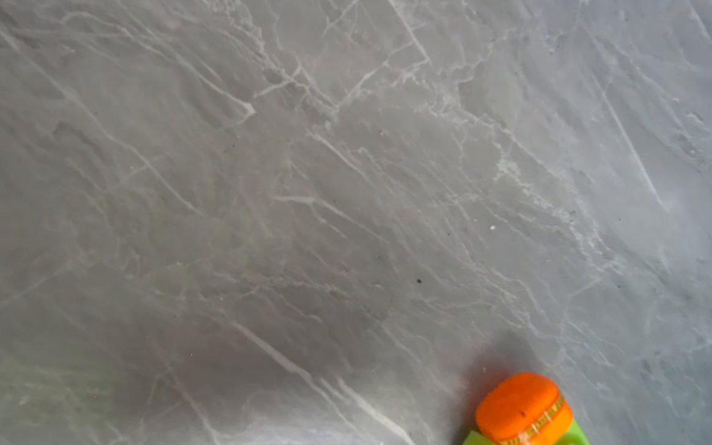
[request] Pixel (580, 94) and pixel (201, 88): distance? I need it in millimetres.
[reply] 154 mm
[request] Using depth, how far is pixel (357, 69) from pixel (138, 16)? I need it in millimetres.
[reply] 72 mm
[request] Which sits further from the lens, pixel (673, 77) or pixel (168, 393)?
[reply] pixel (673, 77)
